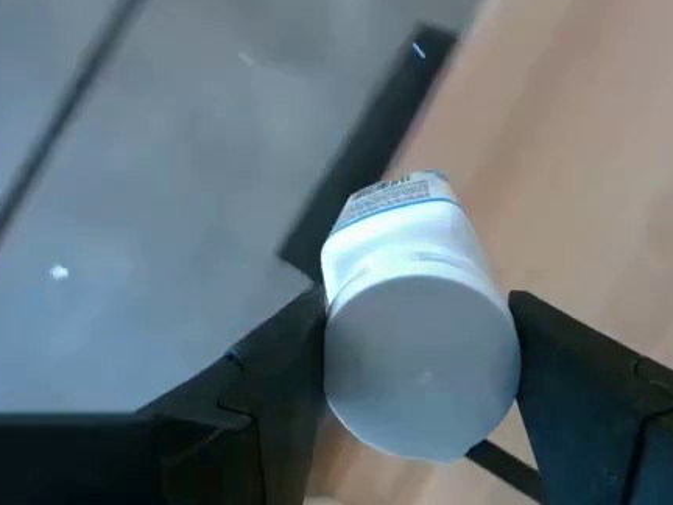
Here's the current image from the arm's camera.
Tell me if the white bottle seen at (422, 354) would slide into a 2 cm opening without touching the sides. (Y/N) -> N
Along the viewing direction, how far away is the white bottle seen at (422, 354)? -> 0.095 m
